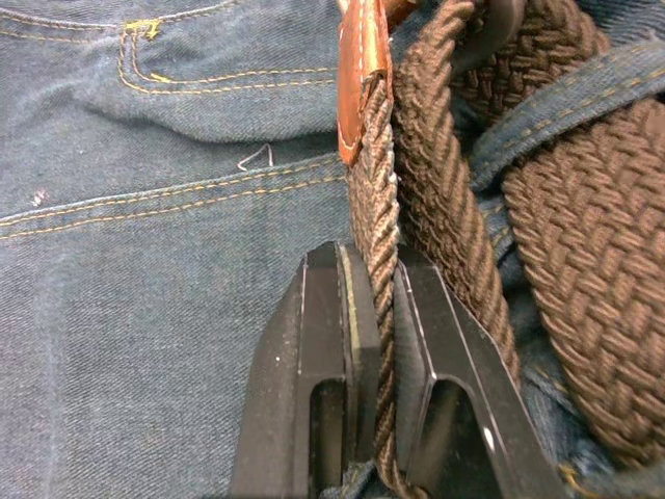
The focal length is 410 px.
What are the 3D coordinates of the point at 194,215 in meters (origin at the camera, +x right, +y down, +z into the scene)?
(-0.045, -0.011, 0.138)

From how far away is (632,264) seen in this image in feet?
0.241

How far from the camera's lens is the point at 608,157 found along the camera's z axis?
0.274ft

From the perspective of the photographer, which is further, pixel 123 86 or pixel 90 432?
pixel 123 86

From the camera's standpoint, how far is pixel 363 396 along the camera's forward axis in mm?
65

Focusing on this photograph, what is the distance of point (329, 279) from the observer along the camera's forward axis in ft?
0.235

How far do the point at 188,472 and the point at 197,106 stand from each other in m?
0.118

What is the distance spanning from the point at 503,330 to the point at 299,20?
0.125 m

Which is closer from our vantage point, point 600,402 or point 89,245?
point 600,402

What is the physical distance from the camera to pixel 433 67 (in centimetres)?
8.4

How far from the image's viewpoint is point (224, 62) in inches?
5.93

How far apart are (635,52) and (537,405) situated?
7.5 centimetres

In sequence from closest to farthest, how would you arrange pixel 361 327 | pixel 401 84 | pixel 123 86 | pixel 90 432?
pixel 361 327 → pixel 401 84 → pixel 90 432 → pixel 123 86

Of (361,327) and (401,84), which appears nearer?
(361,327)

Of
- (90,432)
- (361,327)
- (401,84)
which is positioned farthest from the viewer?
(90,432)

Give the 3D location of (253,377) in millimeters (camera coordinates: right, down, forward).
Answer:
(-11, 19, 61)

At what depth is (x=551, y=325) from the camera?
80mm

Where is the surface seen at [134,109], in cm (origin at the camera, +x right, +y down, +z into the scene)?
(-7.5, -5.4, 15.7)

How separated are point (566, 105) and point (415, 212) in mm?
40

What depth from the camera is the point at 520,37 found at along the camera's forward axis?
0.093 metres

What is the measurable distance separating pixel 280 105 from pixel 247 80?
0.061 ft

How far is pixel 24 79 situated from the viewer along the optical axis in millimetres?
186
